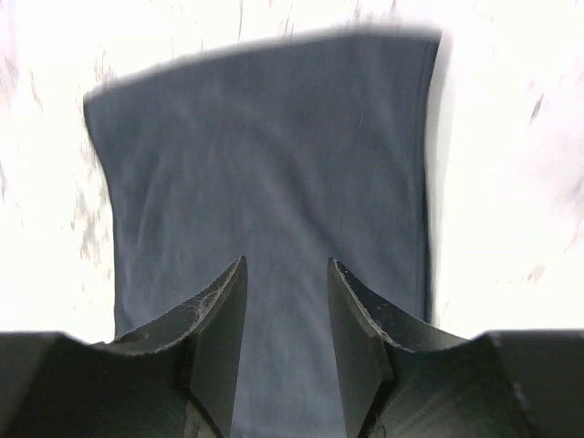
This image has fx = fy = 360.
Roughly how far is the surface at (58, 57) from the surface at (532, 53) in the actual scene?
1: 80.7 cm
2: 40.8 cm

2

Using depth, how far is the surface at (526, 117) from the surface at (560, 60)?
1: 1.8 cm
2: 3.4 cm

2

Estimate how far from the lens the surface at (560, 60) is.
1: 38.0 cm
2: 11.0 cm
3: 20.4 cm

3

